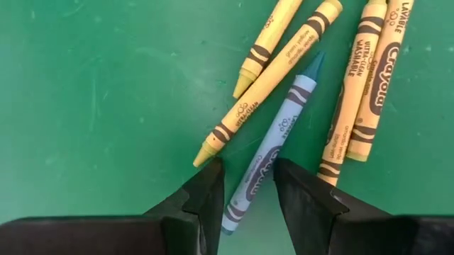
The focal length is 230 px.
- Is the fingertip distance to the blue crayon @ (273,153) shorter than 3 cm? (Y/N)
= Y
